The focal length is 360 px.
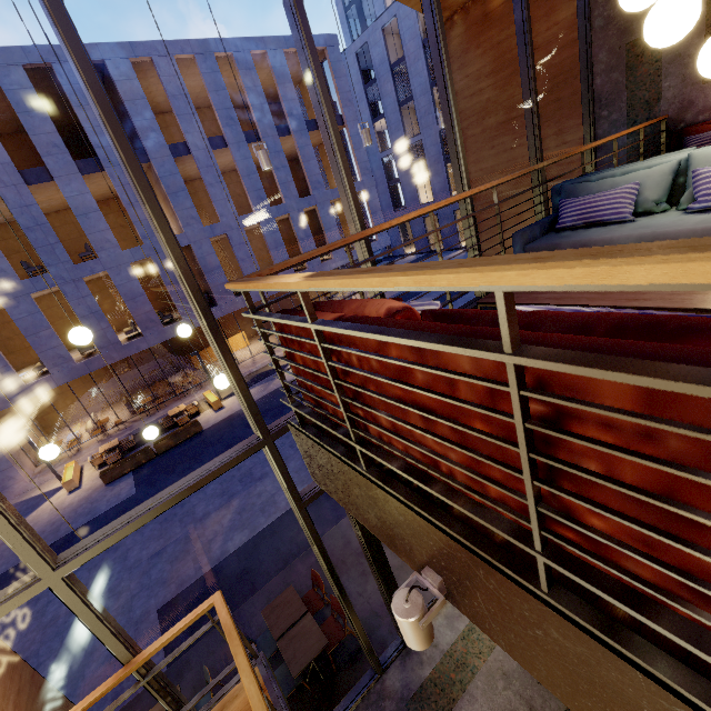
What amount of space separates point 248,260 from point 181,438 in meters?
10.2

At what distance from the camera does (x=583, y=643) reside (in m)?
1.10

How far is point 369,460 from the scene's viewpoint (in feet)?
6.84

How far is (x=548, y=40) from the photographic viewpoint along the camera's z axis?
6.77m

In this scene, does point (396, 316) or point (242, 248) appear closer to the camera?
point (396, 316)

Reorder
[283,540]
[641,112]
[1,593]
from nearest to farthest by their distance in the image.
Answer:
[1,593]
[641,112]
[283,540]

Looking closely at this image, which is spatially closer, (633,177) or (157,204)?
(157,204)

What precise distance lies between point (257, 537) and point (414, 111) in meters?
40.3

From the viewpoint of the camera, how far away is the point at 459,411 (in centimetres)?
126

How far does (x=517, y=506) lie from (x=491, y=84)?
9.61 meters

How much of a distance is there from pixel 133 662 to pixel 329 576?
2.17m

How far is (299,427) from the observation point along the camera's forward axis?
2.63 meters

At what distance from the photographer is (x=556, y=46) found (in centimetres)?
672

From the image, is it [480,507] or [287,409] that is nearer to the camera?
[480,507]

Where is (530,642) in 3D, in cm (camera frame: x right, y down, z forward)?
(67, 110, 136)

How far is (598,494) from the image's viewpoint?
96cm

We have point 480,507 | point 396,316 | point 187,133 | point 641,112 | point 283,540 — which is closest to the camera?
point 480,507

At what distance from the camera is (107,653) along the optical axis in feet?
25.2

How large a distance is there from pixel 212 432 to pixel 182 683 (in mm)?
10181

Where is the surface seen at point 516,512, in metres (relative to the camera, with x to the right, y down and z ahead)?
(0.52, 0.51, 1.15)

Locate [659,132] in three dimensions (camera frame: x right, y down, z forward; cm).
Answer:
(507, -372, 594)

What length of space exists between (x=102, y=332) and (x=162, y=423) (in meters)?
5.12

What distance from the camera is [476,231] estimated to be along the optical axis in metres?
5.27
